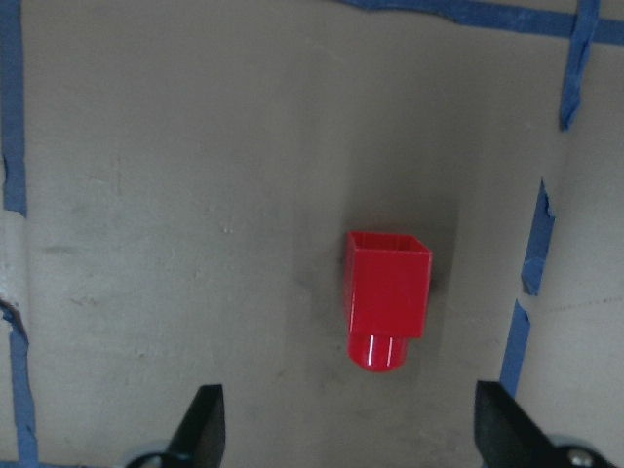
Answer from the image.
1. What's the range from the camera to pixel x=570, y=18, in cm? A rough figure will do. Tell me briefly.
From where the picture was taken, pixel x=570, y=18 is about 19 centimetres away.
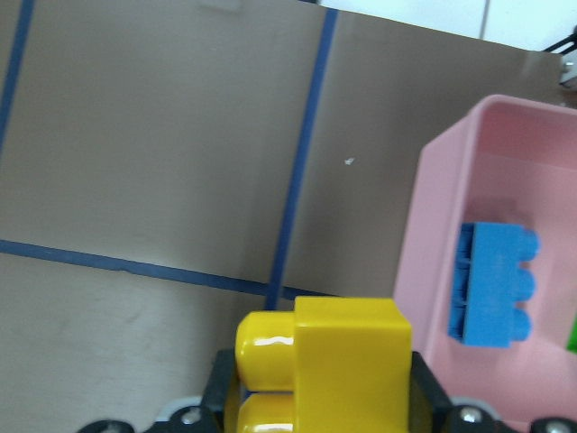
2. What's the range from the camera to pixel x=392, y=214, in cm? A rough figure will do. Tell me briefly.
From where the picture was taken, pixel x=392, y=214 is about 35 centimetres away.
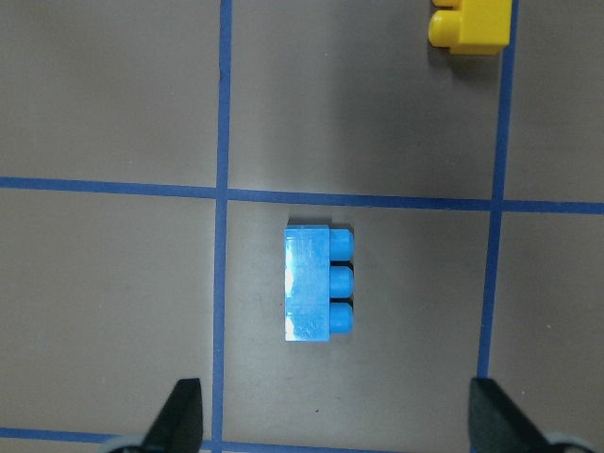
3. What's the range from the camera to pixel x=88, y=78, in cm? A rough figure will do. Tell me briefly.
From where the picture was taken, pixel x=88, y=78 is about 38 centimetres away.
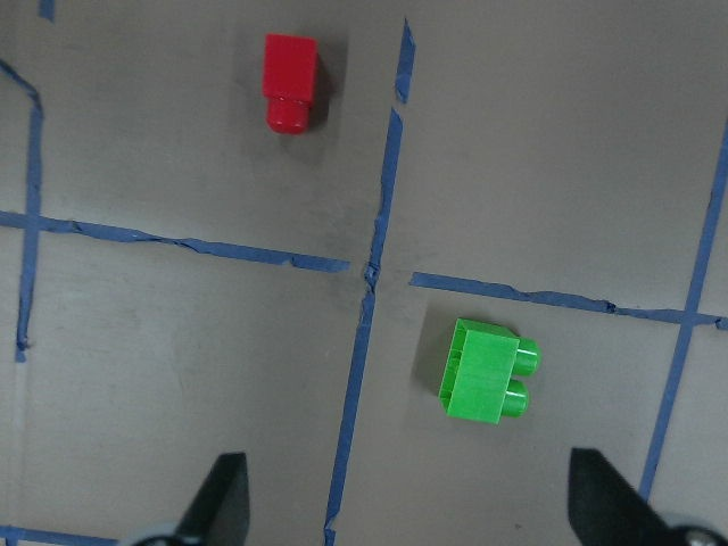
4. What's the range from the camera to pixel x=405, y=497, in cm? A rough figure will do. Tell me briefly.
From where the picture was taken, pixel x=405, y=497 is about 41 centimetres away.
